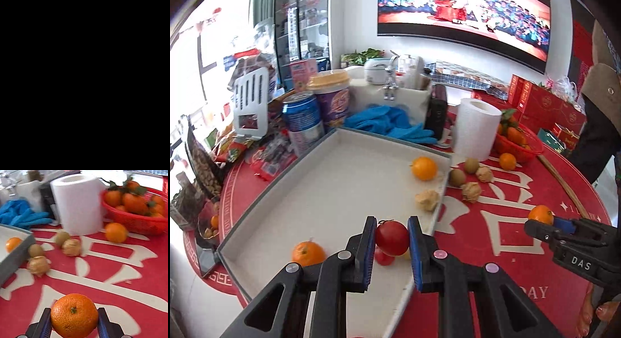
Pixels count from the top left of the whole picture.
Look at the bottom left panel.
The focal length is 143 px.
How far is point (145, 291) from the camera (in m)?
0.161
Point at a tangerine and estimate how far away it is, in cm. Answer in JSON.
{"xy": [74, 316], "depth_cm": 9.0}
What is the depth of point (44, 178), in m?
0.265
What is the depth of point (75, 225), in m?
0.238
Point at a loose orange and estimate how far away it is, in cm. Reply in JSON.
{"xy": [116, 232], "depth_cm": 20.2}
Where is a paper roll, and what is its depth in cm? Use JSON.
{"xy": [78, 205], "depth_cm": 20.6}
